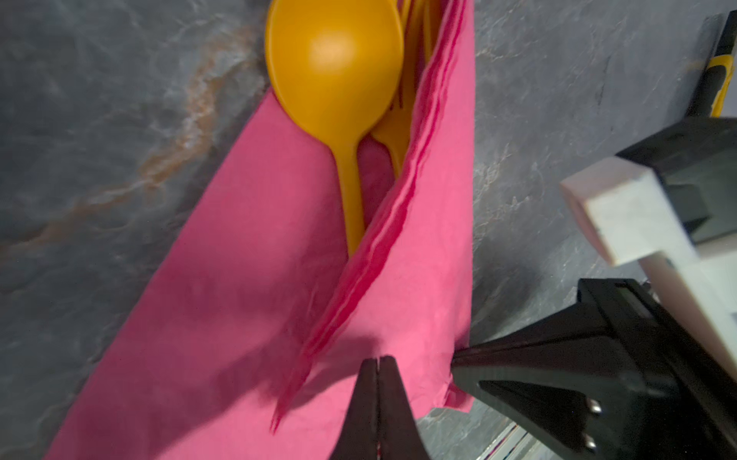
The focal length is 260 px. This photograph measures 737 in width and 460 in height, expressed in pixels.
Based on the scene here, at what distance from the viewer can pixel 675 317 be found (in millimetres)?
110

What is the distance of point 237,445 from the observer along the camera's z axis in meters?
0.099

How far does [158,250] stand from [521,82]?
0.175 m

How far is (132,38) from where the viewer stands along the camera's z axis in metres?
0.064

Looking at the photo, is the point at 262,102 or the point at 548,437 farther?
the point at 548,437

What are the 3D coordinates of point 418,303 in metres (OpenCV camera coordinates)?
(0.021, 0.034, 0.121)

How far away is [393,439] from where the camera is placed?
0.061 m

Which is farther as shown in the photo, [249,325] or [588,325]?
[588,325]

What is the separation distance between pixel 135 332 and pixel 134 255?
0.072 ft

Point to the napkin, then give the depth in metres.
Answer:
[239,278], 0.086 metres

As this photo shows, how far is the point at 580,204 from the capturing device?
93 mm

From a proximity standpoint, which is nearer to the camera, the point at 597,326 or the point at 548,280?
the point at 597,326

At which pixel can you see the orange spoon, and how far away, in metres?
(335, 67), 0.082 metres

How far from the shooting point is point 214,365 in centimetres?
8.8

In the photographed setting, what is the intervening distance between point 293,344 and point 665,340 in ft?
0.514

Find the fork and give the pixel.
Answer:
(399, 124)

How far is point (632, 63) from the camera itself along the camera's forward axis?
199mm

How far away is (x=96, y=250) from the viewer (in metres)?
0.069

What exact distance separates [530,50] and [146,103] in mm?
169

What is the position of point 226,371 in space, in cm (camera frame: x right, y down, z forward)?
(-5.1, 4.7, 9.0)
